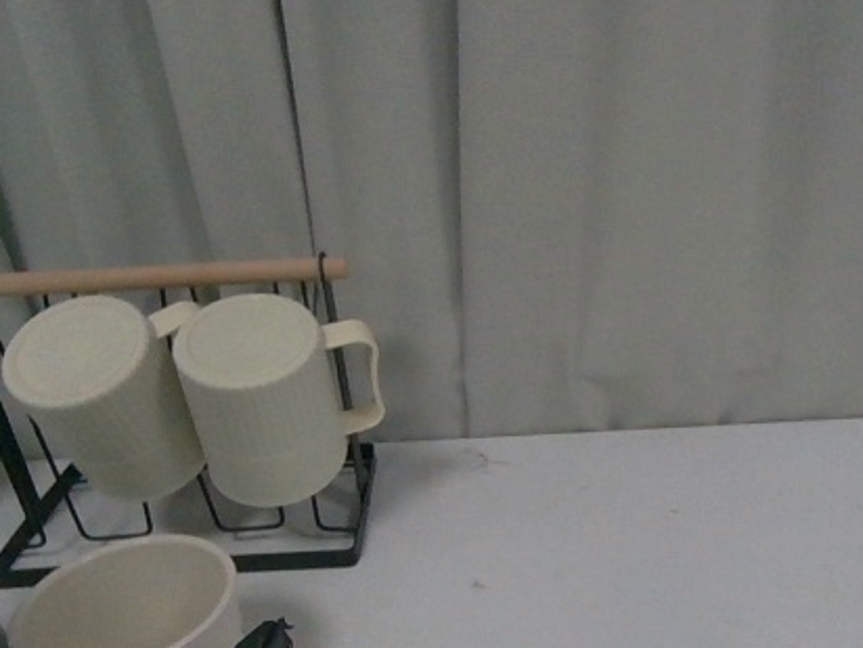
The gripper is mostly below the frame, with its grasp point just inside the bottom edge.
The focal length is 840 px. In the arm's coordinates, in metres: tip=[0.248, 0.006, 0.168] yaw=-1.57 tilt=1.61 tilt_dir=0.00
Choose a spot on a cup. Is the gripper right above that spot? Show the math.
Cup: at (133, 621)
Going straight down, the gripper lands: below the picture
Offset right in the picture ≈ -0.215 m
Offset up in the picture ≈ 0.249 m
Picture right, in the arm's axes = (cos(yaw), sin(yaw)) = (cos(-1.57), sin(-1.57)) = (0.001, -1.000)
Picture up, in the arm's axes = (-sin(yaw), cos(yaw)) = (1.000, 0.001)
Move = offset right * picture right + offset up * picture up = -0.215 * (0.001, -1.000) + 0.249 * (1.000, 0.001) = (0.249, 0.215) m
New position = tip + move = (0.248, 0.006) + (0.249, 0.215) = (0.497, 0.221) m
Length of the move = sqrt(0.249^2 + 0.215^2) = 0.329 m
Lined up (within 0.02 m)? 0.329 >= 0.02, so no
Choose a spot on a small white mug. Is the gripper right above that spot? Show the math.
Small white mug: at (91, 370)
Going straight down, the gripper lands: below the picture
Offset right in the picture ≈ -0.235 m
Offset up in the picture ≈ 0.312 m
Picture right, in the arm's axes = (cos(yaw), sin(yaw)) = (cos(-1.57), sin(-1.57)) = (0.001, -1.000)
Picture up, in the arm's axes = (-sin(yaw), cos(yaw)) = (1.000, 0.001)
Move = offset right * picture right + offset up * picture up = -0.235 * (0.001, -1.000) + 0.312 * (1.000, 0.001) = (0.312, 0.235) m
New position = tip + move = (0.248, 0.006) + (0.312, 0.235) = (0.560, 0.241) m
Length of the move = sqrt(0.312^2 + 0.235^2) = 0.391 m
Lined up (within 0.02 m)? 0.391 >= 0.02, so no
